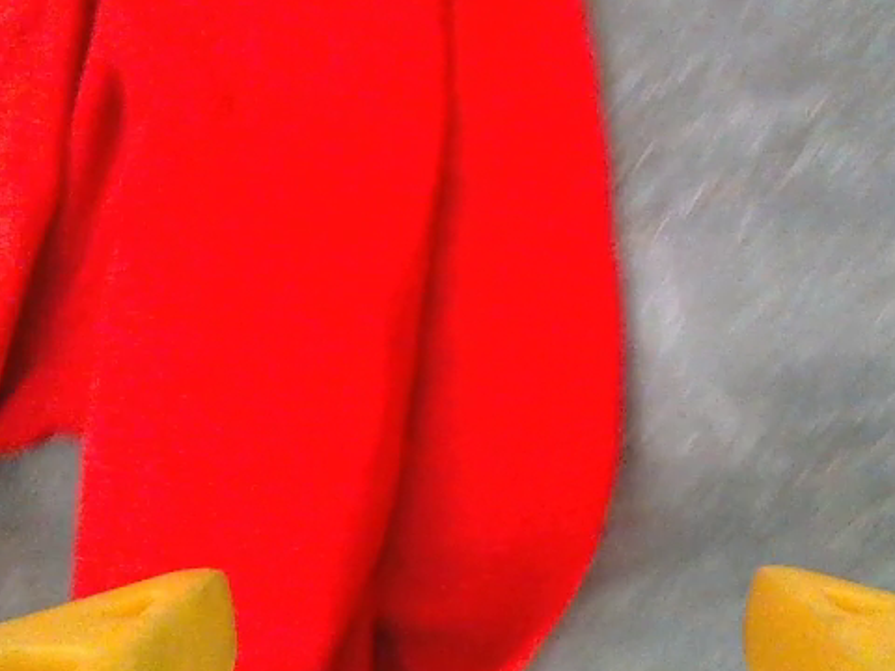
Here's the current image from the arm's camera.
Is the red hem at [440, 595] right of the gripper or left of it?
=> left
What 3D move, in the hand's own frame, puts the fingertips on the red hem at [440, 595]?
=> left: 1.2cm, then down: 8.0cm, then forward: 7.8cm
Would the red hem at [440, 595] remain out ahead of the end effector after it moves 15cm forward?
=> no
